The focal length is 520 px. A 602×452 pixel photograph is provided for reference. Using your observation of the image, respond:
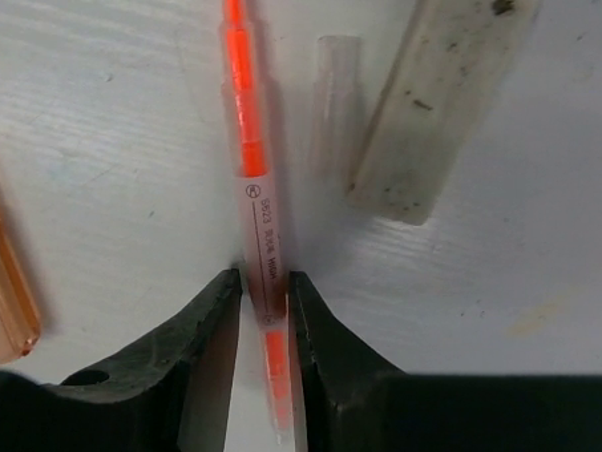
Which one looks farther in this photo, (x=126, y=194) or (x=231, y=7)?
(x=126, y=194)

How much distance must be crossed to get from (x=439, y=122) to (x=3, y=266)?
0.119 meters

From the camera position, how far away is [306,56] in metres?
0.116

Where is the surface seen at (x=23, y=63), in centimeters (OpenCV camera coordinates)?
(-6.4, -3.8, 11.7)

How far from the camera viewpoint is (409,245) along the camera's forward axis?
0.141m

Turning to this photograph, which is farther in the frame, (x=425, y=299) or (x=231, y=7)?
(x=425, y=299)

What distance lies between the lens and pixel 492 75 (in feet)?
0.354

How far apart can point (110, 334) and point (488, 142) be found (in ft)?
0.397

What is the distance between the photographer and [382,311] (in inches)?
6.02

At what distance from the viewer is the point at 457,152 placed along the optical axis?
0.385 ft

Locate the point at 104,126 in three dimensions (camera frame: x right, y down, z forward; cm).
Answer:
(-4.8, -2.4, 12.4)

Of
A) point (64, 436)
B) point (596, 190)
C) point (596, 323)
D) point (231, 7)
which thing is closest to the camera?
point (64, 436)

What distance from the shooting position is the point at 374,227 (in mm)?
138

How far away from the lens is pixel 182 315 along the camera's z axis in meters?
0.107

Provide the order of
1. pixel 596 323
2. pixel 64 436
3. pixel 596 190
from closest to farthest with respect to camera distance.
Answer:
pixel 64 436 < pixel 596 190 < pixel 596 323

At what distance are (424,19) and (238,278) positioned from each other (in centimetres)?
7.7

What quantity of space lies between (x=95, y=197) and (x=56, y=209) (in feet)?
0.039

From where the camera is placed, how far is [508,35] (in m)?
0.104

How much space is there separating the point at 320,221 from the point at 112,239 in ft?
0.188

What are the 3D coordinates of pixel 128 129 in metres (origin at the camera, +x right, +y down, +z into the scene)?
(-0.042, -0.023, 0.125)

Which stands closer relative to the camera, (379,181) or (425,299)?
(379,181)

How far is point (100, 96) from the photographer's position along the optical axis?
0.121 m

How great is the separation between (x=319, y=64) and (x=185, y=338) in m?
0.066
